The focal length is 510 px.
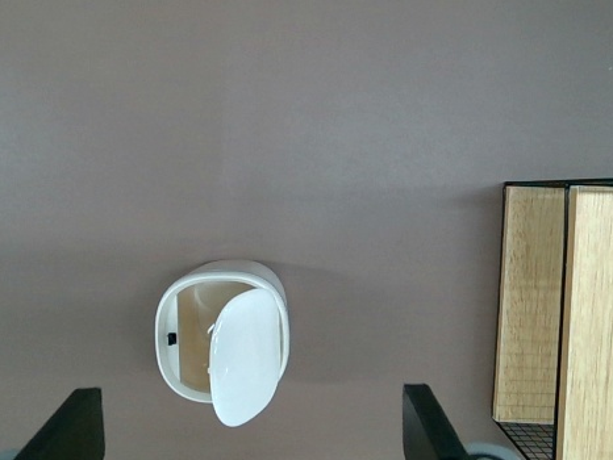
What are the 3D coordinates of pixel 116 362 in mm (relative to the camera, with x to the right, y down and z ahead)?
(-242, 168, 643)

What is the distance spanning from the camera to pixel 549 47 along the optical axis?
62.2 cm

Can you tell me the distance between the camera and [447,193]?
634 millimetres

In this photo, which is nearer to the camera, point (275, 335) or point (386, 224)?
point (275, 335)

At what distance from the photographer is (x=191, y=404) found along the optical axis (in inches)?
25.51

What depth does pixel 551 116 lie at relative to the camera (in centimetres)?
62.9

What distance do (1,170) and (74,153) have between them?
96mm

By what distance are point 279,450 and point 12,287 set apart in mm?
399

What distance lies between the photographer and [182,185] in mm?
628

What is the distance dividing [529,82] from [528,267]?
0.750ft

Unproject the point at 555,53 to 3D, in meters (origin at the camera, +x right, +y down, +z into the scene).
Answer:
(0.307, -0.219, 0.623)

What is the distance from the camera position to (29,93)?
61.6cm

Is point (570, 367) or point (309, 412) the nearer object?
point (570, 367)

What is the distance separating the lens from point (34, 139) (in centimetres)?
62.0

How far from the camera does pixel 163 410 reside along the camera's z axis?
2.127 feet

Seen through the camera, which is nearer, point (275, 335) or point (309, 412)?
point (275, 335)

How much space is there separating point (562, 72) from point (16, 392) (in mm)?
798

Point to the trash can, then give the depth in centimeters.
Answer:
(179,346), 50.9 centimeters
